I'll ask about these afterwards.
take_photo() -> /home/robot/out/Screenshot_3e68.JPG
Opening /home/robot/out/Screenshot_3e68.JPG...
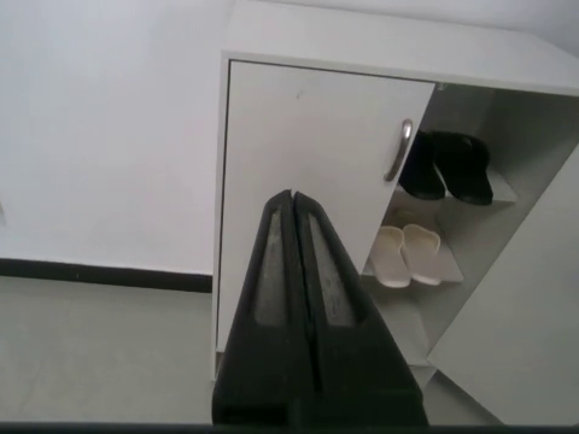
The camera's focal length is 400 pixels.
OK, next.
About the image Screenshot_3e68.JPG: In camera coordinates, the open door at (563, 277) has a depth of 0.61 metres.
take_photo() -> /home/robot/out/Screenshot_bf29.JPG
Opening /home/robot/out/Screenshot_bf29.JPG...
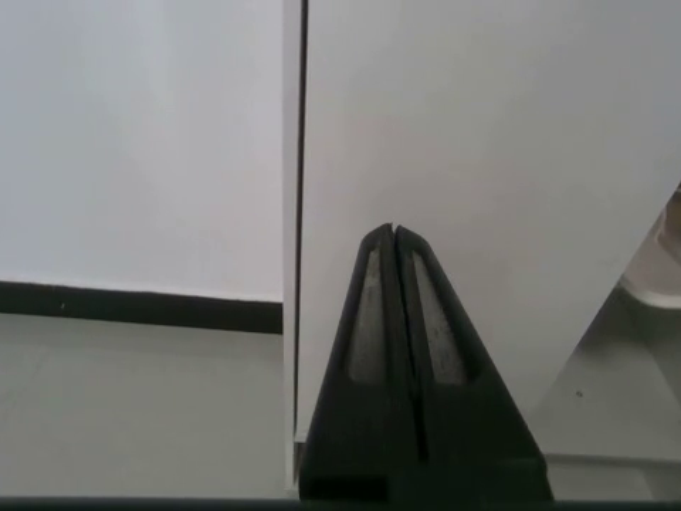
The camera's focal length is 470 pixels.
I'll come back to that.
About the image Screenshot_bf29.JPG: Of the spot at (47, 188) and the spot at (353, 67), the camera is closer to the spot at (353, 67).
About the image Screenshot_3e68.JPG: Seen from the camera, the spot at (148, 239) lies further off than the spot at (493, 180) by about 0.24 metres.
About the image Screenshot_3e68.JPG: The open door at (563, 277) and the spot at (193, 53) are 0.68 metres apart.
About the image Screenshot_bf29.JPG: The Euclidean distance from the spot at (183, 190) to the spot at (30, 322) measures 0.36 metres.
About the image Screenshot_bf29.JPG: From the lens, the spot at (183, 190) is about 0.59 metres away.
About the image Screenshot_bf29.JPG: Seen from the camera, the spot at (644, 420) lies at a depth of 0.53 metres.
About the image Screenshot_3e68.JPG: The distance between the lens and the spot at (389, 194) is 0.55 metres.
